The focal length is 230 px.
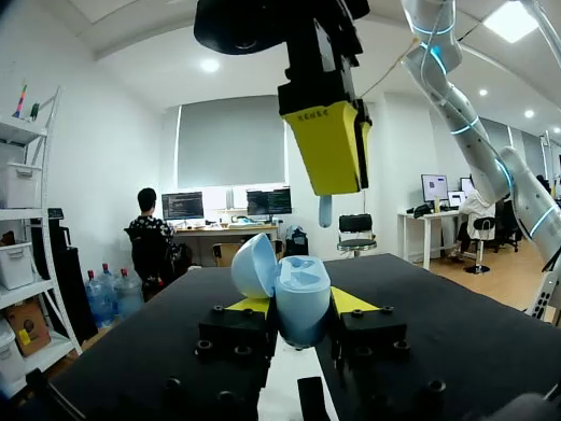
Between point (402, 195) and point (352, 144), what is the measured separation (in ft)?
9.749

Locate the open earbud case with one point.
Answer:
(297, 282)

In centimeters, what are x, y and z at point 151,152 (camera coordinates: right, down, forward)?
(-179.3, -77.3, 268.7)

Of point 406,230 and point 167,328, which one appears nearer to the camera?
point 167,328

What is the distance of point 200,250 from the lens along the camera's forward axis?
2750mm

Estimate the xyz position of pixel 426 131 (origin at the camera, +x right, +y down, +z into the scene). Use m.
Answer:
(2.093, -1.136, 2.635)

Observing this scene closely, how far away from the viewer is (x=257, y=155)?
2892 millimetres

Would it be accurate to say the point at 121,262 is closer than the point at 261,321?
No

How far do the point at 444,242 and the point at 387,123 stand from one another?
194.1cm

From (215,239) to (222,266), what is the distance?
50.85 inches

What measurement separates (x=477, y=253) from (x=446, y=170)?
1382mm

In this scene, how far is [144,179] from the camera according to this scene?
2.567 meters

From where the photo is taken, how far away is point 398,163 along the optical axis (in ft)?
8.624

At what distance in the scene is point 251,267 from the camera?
0.318ft

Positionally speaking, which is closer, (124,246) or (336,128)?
(336,128)

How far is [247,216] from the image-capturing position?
275.3 centimetres

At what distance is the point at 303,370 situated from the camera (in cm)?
21.0

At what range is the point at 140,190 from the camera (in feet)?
8.091
